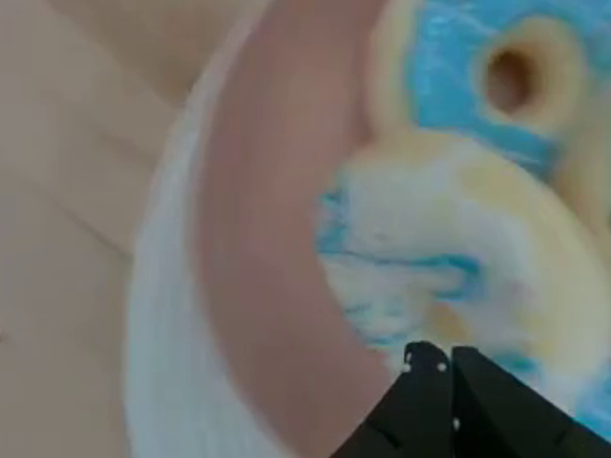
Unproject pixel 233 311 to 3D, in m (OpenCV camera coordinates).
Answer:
(-0.020, 0.024, 0.175)

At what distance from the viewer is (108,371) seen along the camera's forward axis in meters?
0.198

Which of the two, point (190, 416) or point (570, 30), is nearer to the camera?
point (570, 30)

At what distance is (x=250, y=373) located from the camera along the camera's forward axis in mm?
175

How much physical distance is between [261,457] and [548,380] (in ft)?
0.381

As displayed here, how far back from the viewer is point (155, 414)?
0.199m

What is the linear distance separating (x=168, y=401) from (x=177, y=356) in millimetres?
15

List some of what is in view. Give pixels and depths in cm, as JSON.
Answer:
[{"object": "pink plate", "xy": [259, 205], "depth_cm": 18.0}]

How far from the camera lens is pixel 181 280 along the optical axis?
0.193m

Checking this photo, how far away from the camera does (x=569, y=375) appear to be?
0.390ft

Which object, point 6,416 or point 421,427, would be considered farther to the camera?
point 6,416

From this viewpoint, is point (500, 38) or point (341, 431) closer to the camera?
point (500, 38)

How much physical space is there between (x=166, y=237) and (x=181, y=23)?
0.063 m

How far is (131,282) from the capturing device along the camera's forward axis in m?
0.193

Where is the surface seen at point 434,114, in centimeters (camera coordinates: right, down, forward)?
(3.4, -3.0, 15.6)

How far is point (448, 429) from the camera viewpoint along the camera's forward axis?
2.77 inches

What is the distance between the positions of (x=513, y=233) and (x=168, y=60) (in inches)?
4.66

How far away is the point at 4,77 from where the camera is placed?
18.5 centimetres
